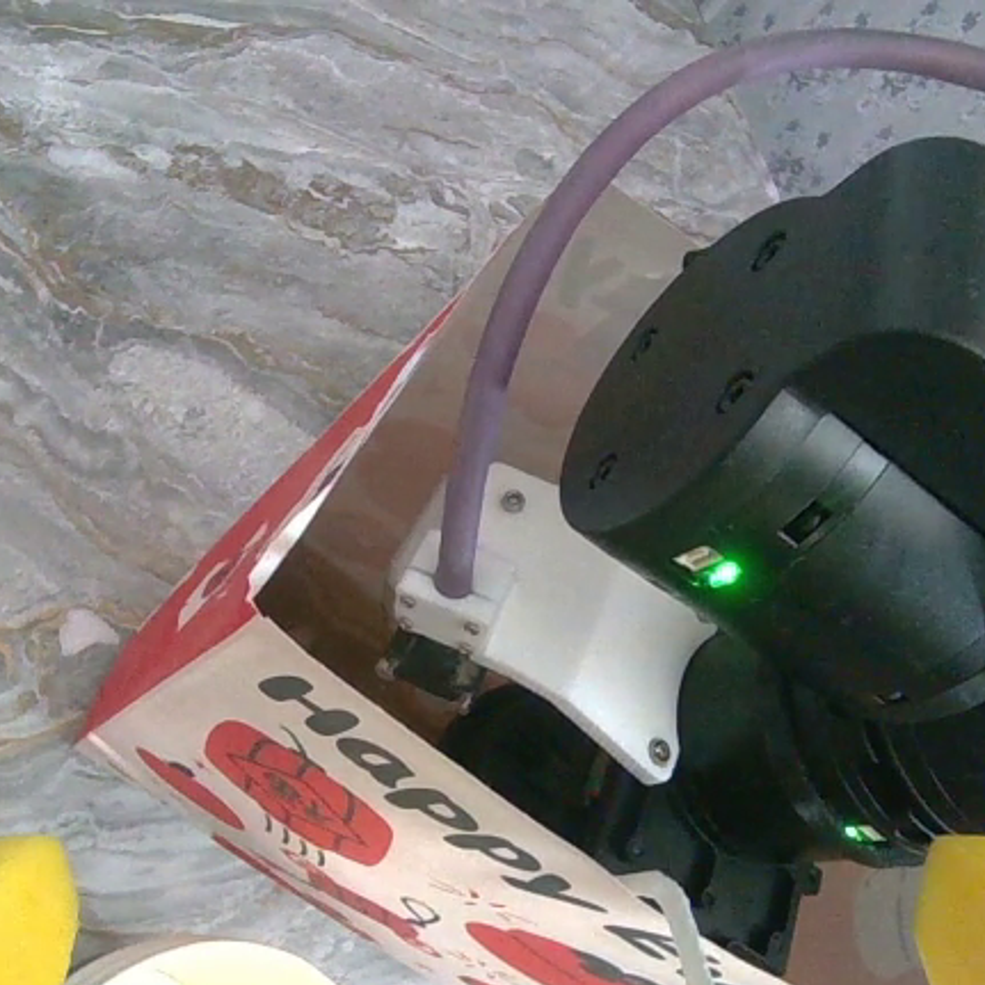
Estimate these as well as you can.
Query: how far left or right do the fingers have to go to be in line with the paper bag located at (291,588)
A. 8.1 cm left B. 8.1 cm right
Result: A
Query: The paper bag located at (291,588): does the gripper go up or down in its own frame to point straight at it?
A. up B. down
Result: B
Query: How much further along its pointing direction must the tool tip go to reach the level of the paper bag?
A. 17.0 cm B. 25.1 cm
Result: B
